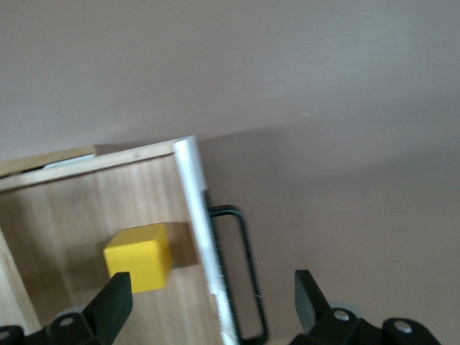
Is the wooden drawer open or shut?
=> The wooden drawer is open.
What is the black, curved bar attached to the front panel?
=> A drawer handle
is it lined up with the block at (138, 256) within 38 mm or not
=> no
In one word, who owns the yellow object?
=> I can't tell who owns it from the photo.
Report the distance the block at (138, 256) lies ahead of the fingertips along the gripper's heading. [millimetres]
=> 94 mm
